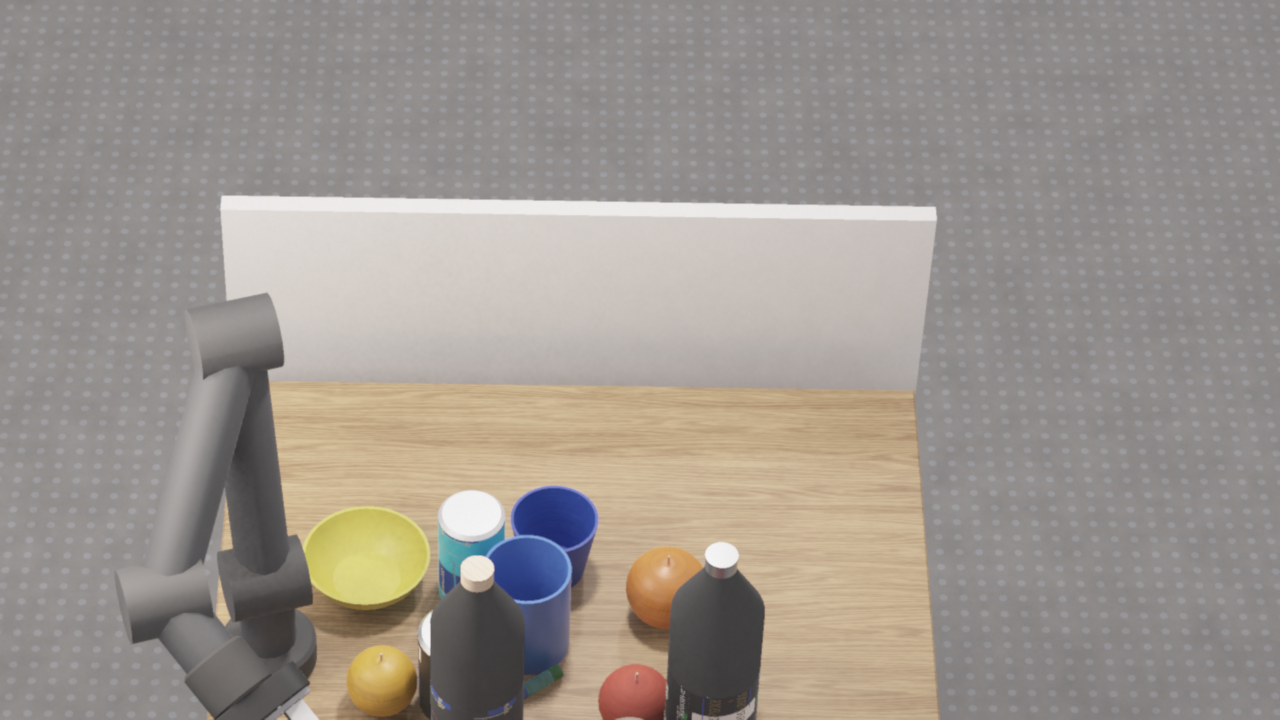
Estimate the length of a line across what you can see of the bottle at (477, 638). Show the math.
Actual size ~ 8.6 cm
Opposite edges: (430, 638), (524, 638)
Size in pixels = 524 - 430 = 94 px
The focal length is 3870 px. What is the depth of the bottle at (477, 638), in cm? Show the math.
Depth = focal length * actual size / size in pixels = 3870 * 8.6 / 94 = 354.1 cm
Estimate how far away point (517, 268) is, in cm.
405.5
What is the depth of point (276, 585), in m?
3.713
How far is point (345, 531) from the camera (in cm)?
392.5
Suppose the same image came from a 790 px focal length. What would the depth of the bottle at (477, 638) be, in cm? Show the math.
Depth = focal length * actual size / size in pixels = 790 * 8.6 / 94 = 72.3 cm
